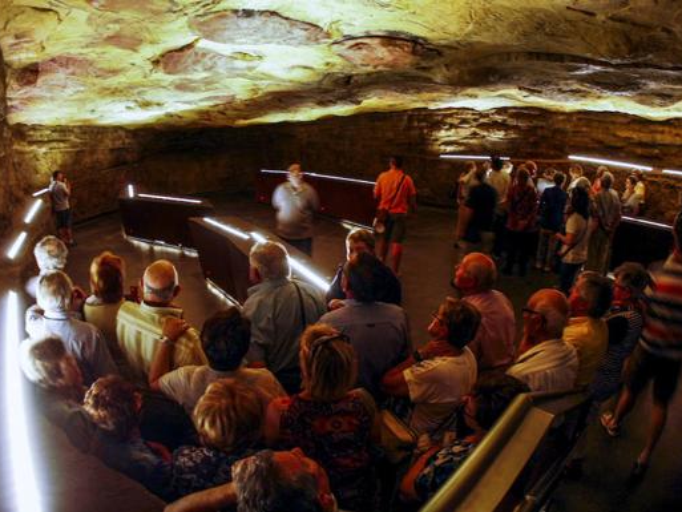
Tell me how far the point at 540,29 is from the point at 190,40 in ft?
10.8

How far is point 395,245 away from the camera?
24.4 feet

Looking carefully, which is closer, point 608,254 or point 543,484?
point 543,484

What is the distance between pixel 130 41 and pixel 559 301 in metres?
4.64

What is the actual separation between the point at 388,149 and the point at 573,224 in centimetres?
844

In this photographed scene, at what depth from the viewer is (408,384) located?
275 centimetres

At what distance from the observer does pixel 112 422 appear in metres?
2.12

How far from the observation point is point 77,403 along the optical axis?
7.79ft

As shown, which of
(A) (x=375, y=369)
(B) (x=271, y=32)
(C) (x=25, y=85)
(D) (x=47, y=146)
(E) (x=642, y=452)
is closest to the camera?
(A) (x=375, y=369)

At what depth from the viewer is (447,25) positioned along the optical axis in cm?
487

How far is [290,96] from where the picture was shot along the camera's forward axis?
9084 millimetres

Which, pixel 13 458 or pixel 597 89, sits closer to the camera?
pixel 13 458

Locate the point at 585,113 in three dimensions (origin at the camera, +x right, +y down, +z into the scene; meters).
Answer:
(4.97, -2.90, 11.24)

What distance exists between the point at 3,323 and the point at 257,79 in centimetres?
476

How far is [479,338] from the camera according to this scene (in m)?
3.48

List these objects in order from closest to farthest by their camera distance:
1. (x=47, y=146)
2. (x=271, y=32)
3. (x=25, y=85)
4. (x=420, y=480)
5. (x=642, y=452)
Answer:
(x=420, y=480) → (x=642, y=452) → (x=271, y=32) → (x=25, y=85) → (x=47, y=146)

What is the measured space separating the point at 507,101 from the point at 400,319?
8.13 meters

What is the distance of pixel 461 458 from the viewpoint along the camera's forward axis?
2176 millimetres

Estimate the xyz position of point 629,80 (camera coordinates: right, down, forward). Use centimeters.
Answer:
(338, -206, 650)

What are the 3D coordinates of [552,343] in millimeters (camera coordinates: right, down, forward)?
(1180, 491, 3081)

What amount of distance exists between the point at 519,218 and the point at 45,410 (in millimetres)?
6305

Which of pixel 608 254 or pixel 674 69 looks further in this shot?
pixel 608 254

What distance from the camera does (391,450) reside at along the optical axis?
2393mm
